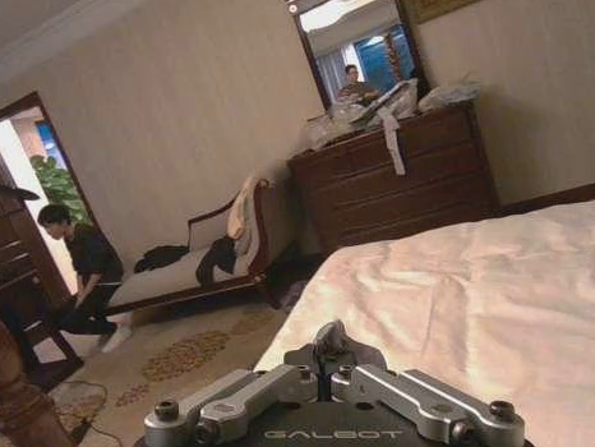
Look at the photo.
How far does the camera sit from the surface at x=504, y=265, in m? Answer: 1.228 metres
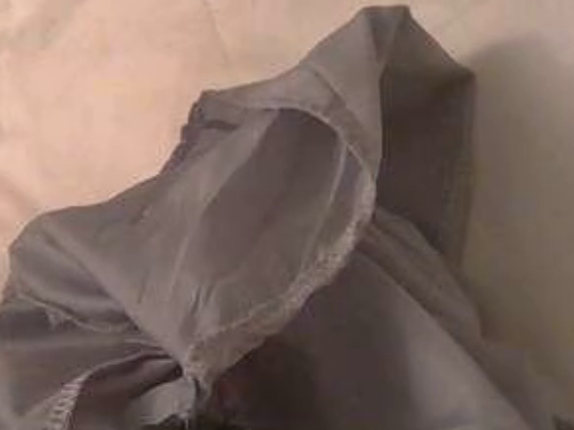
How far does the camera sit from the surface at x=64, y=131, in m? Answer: 0.549 metres
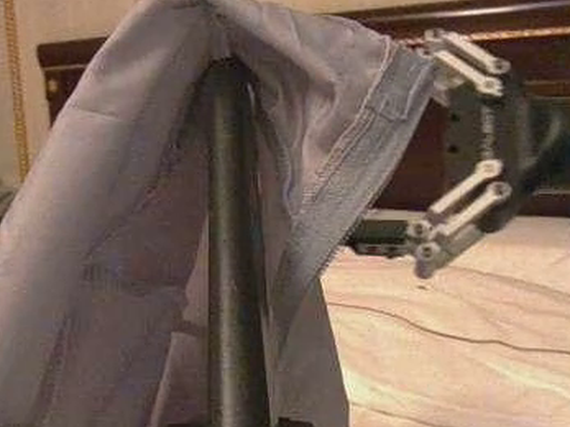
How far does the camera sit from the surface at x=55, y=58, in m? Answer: 2.280 metres
